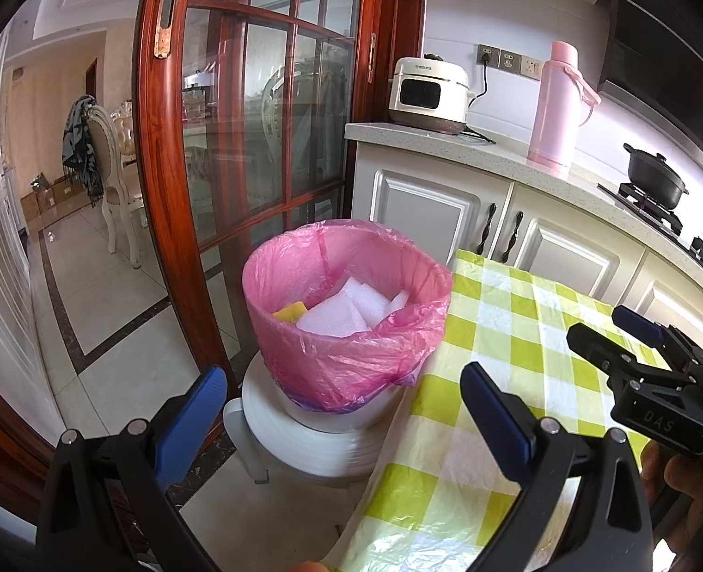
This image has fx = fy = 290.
Operator: How much is the distance from the white stool located at <308, 440> to the yellow scrap located at <289, 312>, in mm? Number only.
Robot: 186
Operator: What's the depth to the white stool located at <308, 440>, in mm? Number only.
Robot: 359
Operator: Determine the distance from the spot at pixel <189, 127> to the spot at pixel <112, 211>. (Unit: mm) Number only.
Robot: 1638
